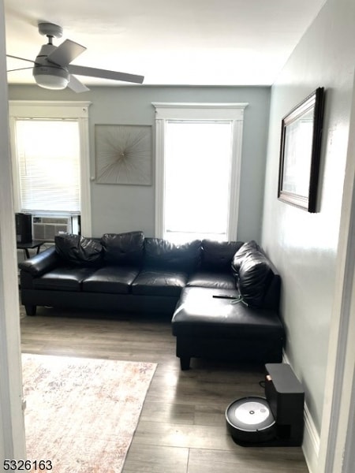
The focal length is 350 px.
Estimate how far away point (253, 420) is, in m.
2.146
